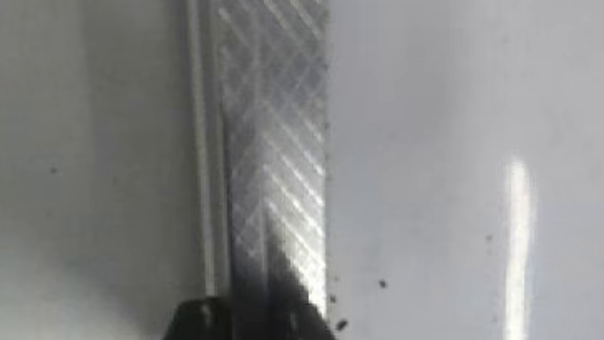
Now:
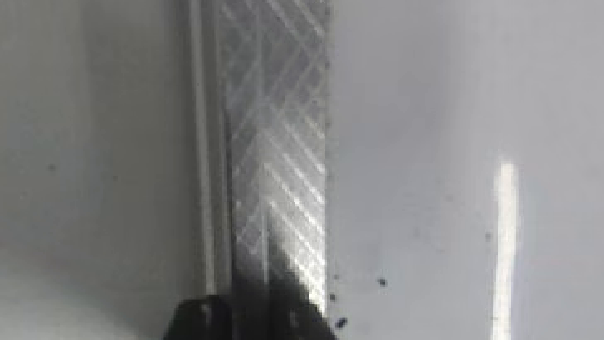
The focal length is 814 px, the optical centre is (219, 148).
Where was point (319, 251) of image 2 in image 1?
[319, 253]
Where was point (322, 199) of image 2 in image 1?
[321, 201]
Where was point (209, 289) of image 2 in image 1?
[209, 290]
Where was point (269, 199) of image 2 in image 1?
[268, 201]
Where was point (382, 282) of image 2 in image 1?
[383, 284]
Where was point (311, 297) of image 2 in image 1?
[311, 299]
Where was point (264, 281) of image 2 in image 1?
[264, 282]
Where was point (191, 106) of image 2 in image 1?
[191, 109]
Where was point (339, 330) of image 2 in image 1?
[339, 332]
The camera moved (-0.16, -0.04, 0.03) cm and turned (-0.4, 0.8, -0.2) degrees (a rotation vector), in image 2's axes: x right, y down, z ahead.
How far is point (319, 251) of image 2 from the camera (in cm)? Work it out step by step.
In image 1: (319, 253)
Lens distortion: small
Without the rotation = (319, 253) rotated by (0.4, -0.8, 0.2) degrees = (307, 247)
Shift in x = 307 − 319 = -12 px
Pixels from centre = 307 − 219 = 88 px
Depth = (focal length × move right − pixels from centre × move ahead) / shift = (814 × (-0.16) − 88 × 0.03) / (-12) = (-130.24 − 2.64) / (-12) = -132.88 / (-12) = 11.1 cm
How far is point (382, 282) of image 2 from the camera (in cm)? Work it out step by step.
In image 1: (383, 284)
Lens distortion: small
Without the rotation = (383, 284) rotated by (0.4, -0.8, 0.2) degrees = (371, 278)
Shift in x = 371 − 382 = -11 px
Pixels from centre = 371 − 219 = 152 px
Depth = (focal length × move right − pixels from centre × move ahead) / shift = (814 × (-0.16) − 152 × 0.03) / (-11) = (-130.24 − 4.56) / (-11) = -134.8 / (-11) = 12.3 cm
